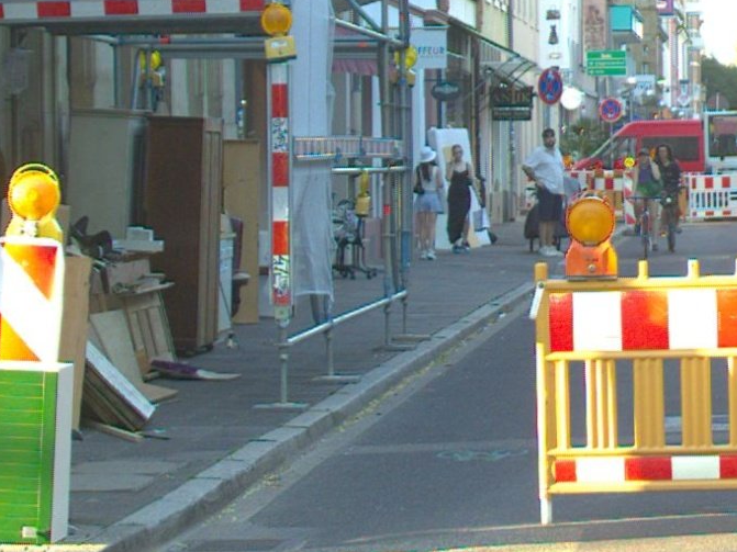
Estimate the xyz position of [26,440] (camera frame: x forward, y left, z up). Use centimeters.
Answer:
(1482, 133, -64)

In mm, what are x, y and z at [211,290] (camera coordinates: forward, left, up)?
(27818, 1150, -99)

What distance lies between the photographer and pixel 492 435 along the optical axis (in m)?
21.4

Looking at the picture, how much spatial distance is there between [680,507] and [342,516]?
1.59 m

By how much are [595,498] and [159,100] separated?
53.5 ft

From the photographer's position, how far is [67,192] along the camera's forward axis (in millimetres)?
23744

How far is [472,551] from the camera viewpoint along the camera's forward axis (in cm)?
1502

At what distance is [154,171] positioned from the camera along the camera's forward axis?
91.3 ft

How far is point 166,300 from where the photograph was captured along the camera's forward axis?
2501 cm

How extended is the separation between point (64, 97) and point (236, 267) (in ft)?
5.83

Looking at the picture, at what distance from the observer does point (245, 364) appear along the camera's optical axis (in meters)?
26.8

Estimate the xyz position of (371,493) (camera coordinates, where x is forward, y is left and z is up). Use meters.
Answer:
(18.03, -0.02, -1.03)

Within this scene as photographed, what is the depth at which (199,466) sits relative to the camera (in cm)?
1835

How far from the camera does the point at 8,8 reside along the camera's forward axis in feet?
73.3

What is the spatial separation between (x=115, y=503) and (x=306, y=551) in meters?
1.19

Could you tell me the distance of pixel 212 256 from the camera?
2781 centimetres

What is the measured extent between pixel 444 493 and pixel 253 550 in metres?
2.17
